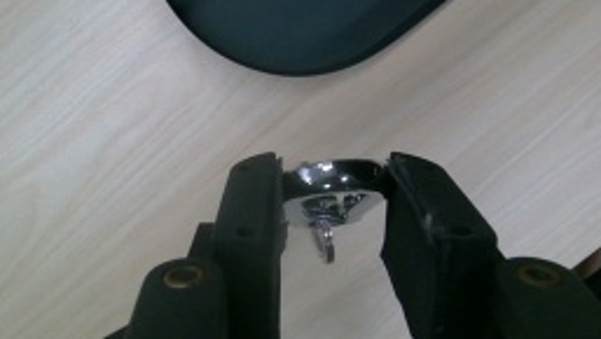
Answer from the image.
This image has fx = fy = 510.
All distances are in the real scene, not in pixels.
As the crow flies, the spot at pixel column 106, row 99 to the spot at pixel column 288, row 17 is 109 millimetres.
As the crow flies, the spot at pixel column 365, row 64 to the spot at pixel column 581, row 241 is 177 millimetres.
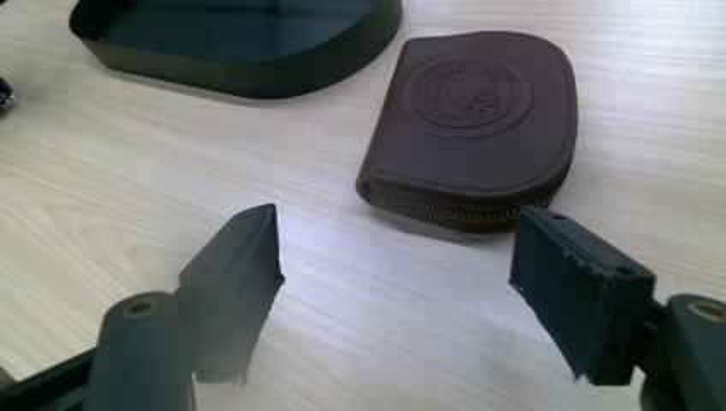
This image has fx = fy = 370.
As the crow flies, the spot at pixel column 437, row 149 to the spot at pixel column 105, row 64 is 294 millimetres.
As the crow flies, the spot at pixel column 432, row 310 to the spot at pixel column 259, row 185 is 112 millimetres.
